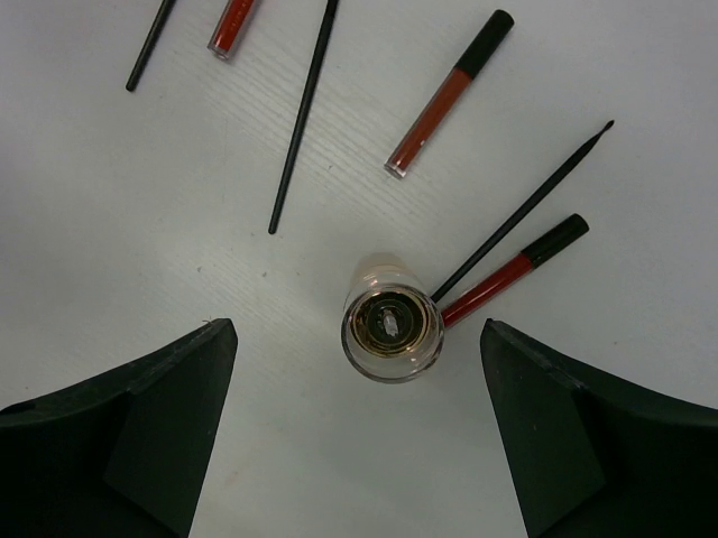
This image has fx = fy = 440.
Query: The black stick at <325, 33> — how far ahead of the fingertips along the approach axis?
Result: 0.175 metres
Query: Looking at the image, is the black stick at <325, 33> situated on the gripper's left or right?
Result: Left
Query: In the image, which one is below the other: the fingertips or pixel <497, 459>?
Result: Pixel <497, 459>
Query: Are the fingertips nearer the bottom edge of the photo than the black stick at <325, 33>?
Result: Yes
